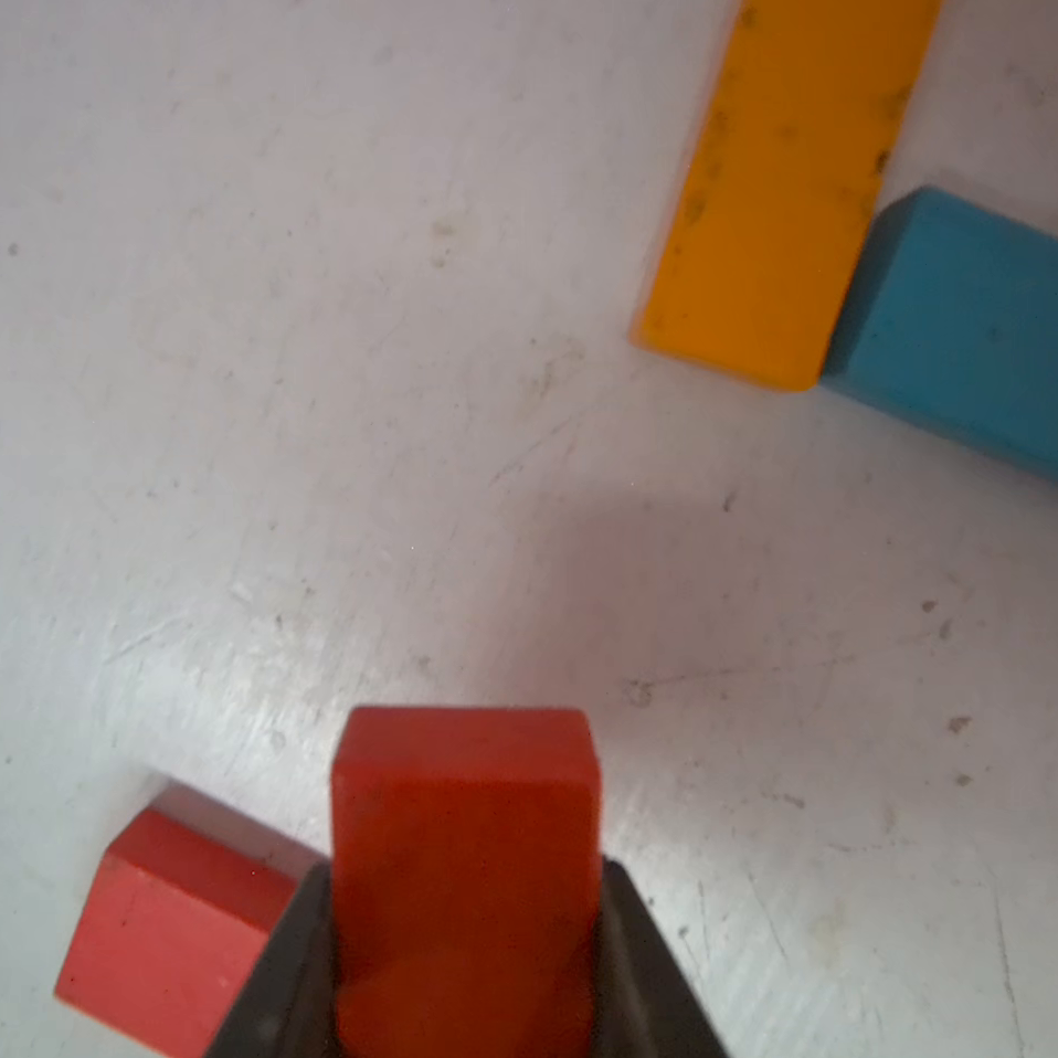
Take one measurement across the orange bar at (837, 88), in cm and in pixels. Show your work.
Physical span ≈ 2.8 cm
Opposite edges: (725, 51), (904, 111)
Span in the image = √((904 − 725)² + (111 − 51)²) = 189 px
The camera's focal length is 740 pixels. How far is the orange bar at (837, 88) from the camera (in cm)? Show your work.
Depth = focal length × physical span ÷ span in the image = 740 × 2.8 ÷ 189 = 11.0 cm
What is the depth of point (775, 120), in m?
0.11
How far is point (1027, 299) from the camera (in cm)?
11.2
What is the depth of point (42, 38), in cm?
13.2
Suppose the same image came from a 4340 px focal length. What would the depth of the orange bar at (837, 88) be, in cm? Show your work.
Depth = focal length × physical span ÷ span in the image = 4340 × 2.8 ÷ 189 = 64.3 cm
